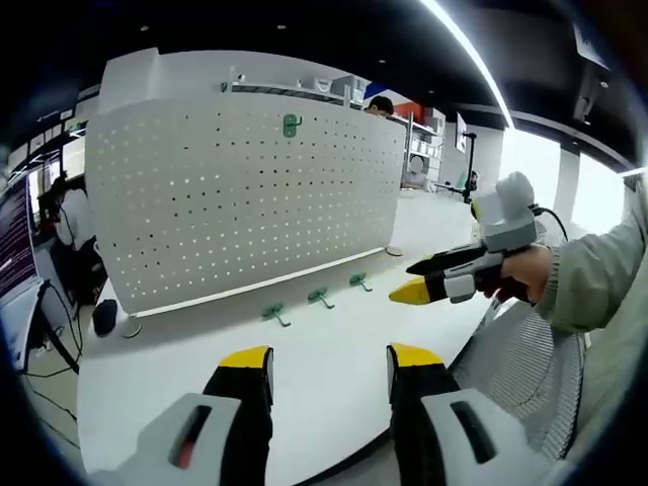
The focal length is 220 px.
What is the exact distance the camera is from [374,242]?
59.5cm

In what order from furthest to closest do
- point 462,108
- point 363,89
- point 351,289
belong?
point 462,108
point 363,89
point 351,289

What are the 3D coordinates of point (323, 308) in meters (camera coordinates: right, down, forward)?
(-0.007, 0.111, 0.382)

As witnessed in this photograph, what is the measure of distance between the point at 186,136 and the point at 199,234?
16.4 centimetres

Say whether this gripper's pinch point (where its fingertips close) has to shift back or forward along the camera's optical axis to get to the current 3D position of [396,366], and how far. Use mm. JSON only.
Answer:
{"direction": "back", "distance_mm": 38}

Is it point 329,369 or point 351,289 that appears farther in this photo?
point 351,289

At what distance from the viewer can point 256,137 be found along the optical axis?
30.7cm

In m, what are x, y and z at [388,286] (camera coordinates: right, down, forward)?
(0.135, 0.086, 0.460)

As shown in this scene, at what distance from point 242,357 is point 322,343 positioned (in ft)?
0.793

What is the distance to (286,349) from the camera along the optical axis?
0.947 feet

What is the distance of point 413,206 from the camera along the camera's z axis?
4.070ft

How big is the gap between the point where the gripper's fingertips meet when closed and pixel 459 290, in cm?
14.6

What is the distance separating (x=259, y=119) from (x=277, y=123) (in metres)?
0.033

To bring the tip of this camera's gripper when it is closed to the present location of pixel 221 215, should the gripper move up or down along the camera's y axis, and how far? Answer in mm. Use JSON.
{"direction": "up", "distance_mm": 105}

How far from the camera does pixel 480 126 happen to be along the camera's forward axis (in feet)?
12.551

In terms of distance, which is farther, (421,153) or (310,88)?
(421,153)

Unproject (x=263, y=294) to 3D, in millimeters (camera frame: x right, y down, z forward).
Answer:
(-126, 92, 405)

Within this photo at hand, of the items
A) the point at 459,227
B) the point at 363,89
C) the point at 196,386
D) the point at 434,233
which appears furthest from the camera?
the point at 363,89

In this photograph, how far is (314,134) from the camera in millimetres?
365

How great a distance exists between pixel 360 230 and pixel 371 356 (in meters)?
0.329

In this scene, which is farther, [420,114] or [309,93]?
[420,114]

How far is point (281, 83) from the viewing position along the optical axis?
2.268 m

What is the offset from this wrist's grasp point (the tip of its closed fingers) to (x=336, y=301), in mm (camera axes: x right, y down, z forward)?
(20, 53, 281)

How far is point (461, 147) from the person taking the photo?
66.55 inches

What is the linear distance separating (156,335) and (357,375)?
1.100 ft

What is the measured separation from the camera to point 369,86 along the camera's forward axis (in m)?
3.147

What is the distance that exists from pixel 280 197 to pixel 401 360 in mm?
348
